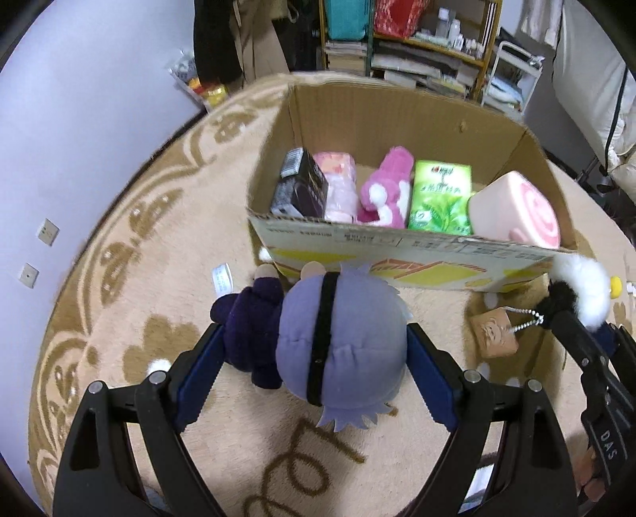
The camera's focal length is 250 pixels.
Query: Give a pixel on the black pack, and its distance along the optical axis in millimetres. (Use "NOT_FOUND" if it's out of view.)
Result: (300,191), 170 millimetres
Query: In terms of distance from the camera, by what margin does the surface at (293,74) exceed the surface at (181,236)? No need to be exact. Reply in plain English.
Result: Around 197 millimetres, I think.
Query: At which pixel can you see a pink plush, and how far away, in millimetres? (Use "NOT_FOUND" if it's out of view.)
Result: (388,195), 188 millimetres
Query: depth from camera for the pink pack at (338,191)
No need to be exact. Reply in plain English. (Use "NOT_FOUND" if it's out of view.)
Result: It's 222 millimetres away.
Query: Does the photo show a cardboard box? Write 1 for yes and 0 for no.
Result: 1
